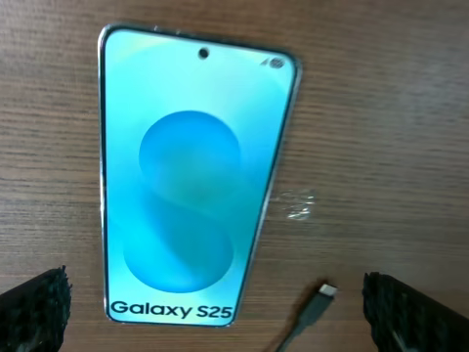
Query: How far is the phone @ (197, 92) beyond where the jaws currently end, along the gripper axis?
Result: 1.8 inches
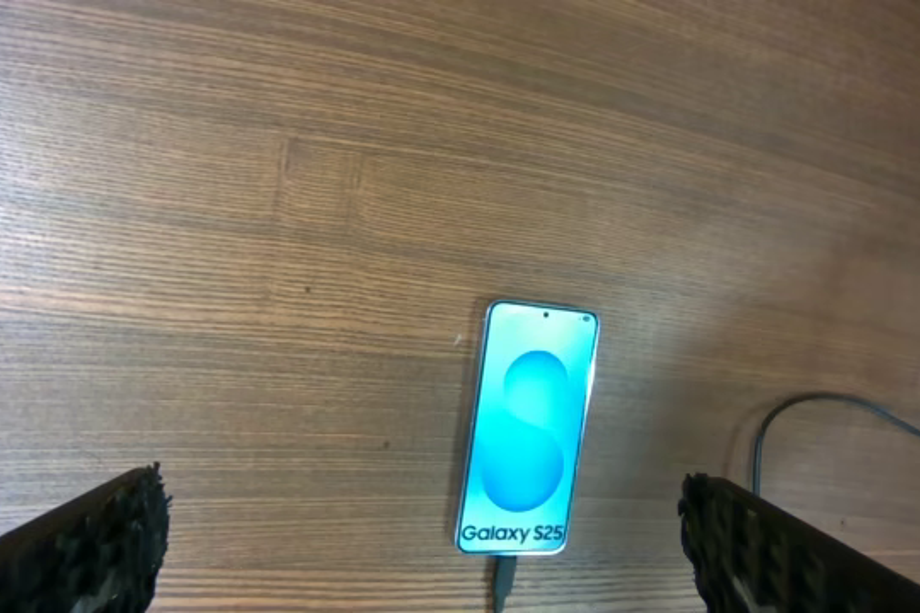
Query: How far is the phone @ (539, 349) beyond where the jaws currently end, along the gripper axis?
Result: 7.9 inches
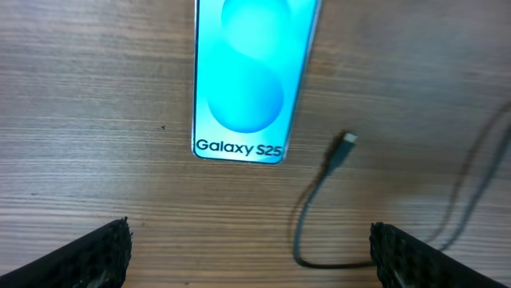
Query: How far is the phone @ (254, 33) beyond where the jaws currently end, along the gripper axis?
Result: 3.8 inches
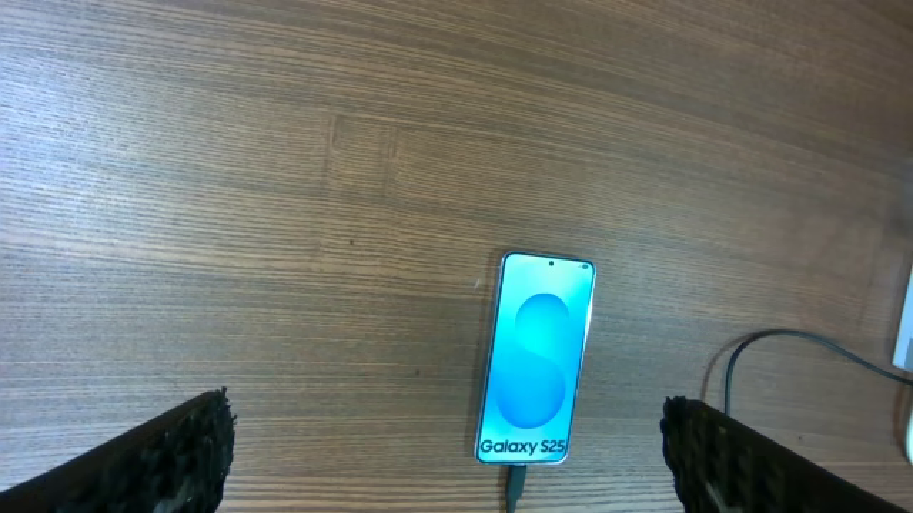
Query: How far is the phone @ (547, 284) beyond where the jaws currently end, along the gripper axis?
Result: 8.0 inches
